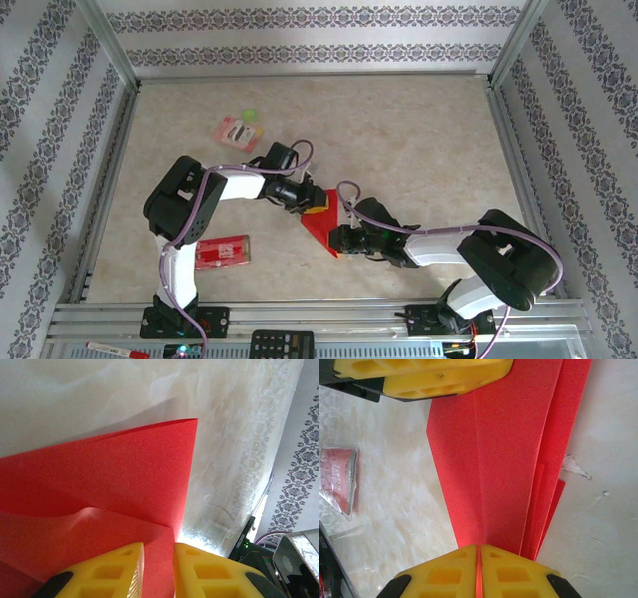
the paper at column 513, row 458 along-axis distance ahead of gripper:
13 mm
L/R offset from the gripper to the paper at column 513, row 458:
right by 15 mm
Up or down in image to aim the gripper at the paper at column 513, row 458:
up
